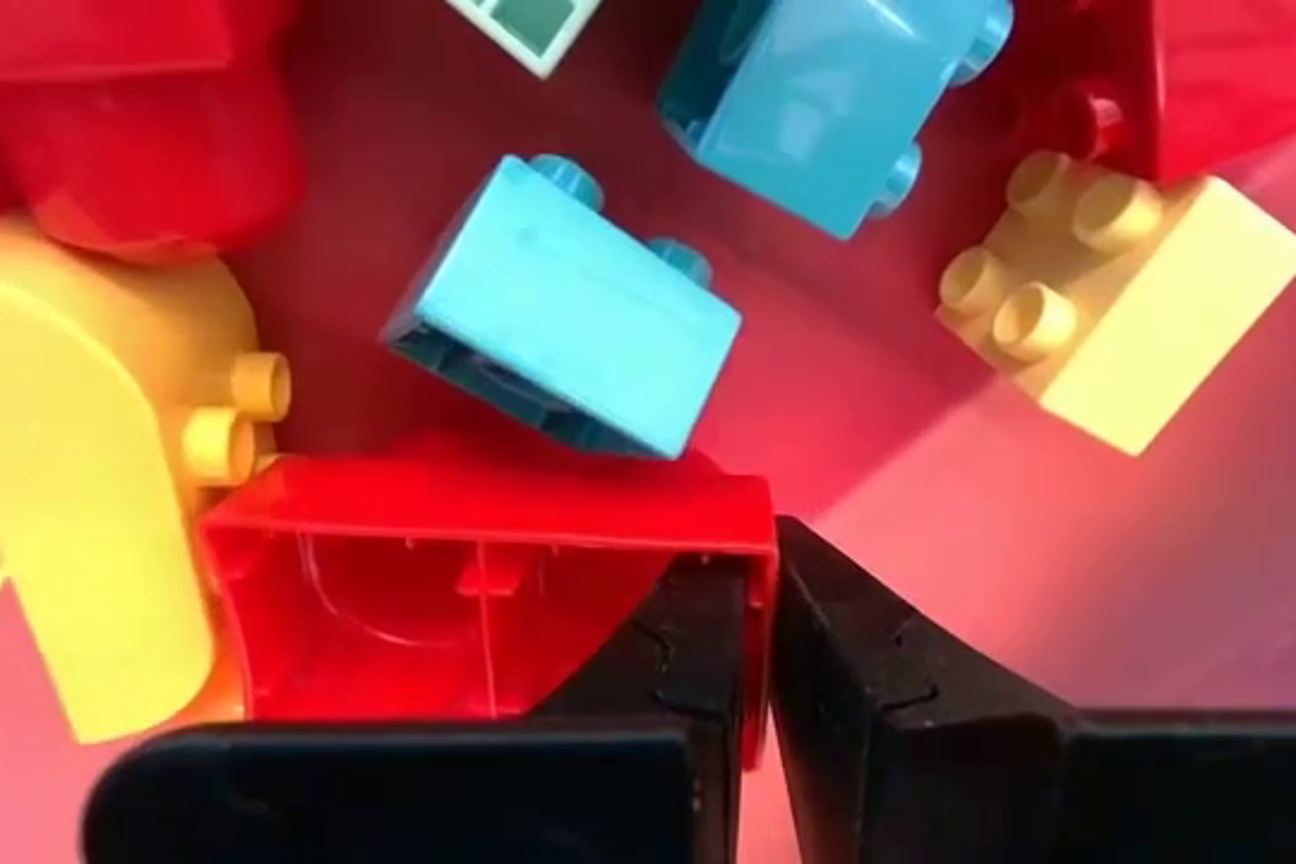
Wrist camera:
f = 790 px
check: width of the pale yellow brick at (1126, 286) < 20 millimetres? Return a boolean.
False

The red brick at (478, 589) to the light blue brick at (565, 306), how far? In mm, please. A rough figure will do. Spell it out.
Thirty-three millimetres

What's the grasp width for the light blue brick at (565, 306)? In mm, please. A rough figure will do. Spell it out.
Thirty-one millimetres

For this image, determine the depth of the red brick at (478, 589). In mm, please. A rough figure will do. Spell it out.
Eighty-seven millimetres

